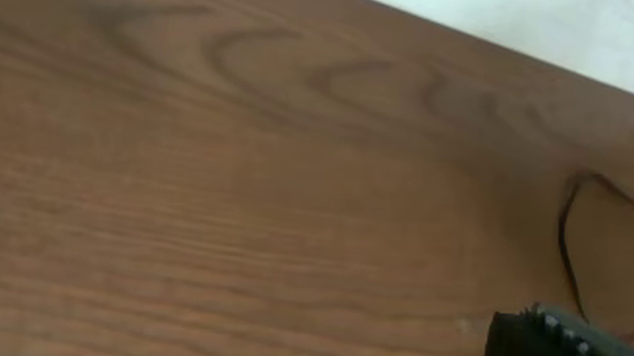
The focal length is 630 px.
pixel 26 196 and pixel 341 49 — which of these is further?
pixel 341 49

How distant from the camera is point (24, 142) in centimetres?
39.2

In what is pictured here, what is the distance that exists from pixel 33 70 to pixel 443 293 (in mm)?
401

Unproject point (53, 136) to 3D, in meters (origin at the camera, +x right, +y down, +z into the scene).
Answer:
(-0.180, -0.027, 0.405)

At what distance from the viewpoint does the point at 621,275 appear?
2.557 feet

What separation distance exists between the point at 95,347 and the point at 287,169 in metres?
0.21

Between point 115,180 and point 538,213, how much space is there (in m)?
0.47

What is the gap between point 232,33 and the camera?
51.9 cm

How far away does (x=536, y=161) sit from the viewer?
735 mm

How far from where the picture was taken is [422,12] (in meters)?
0.67

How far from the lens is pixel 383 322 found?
54.9 centimetres

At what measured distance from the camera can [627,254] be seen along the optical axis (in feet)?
2.62

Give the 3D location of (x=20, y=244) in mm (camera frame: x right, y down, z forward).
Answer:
(-188, 43, 378)

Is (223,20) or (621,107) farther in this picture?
(621,107)

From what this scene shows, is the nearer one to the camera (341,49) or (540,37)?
(341,49)

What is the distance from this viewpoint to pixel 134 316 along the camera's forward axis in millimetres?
416

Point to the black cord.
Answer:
(563, 231)

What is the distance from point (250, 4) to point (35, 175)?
24.4 cm
